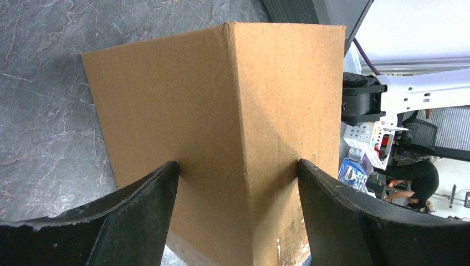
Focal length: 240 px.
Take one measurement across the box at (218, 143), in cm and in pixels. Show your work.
Real span ≈ 20.9 cm
Opposite edges: (105, 142), (339, 145)
Span in pixels = √((339 - 105)² + (145 - 142)²) = 234 px
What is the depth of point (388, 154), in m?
0.882
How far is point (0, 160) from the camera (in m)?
0.185
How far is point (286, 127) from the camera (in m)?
0.124
